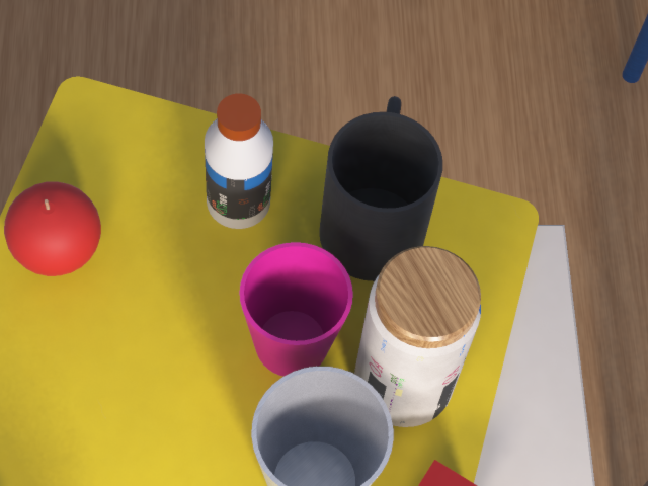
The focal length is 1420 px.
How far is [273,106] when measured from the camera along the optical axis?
2.13 m

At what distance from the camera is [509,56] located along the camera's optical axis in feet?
7.21

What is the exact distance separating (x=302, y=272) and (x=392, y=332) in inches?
5.21

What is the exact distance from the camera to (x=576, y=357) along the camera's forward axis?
40.66 inches

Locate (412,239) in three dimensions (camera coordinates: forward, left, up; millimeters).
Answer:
(1006, -63, 3)

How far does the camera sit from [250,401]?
3.283ft

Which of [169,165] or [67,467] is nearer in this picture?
[67,467]

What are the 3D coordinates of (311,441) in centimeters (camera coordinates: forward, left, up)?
(98.5, 0.9, -13.8)

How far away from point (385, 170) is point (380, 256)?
0.249 ft

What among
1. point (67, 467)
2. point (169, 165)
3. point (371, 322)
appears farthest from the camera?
point (169, 165)

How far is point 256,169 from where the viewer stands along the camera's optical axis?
0.99 metres

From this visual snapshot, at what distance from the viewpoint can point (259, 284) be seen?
38.54 inches

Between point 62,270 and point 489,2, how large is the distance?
1.37 meters

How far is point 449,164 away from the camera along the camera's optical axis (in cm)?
210.3

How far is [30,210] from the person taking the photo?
0.99 m

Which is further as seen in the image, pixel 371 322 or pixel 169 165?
pixel 169 165

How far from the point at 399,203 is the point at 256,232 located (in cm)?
11.0

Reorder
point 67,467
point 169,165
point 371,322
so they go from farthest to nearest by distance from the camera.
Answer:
point 169,165 → point 67,467 → point 371,322

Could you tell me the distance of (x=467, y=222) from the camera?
107.6 centimetres

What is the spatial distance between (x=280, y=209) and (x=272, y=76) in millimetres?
1108

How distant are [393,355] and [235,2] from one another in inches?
55.37

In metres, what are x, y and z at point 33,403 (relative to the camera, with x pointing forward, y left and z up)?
(0.991, 0.201, -0.111)

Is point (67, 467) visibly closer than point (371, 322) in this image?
No
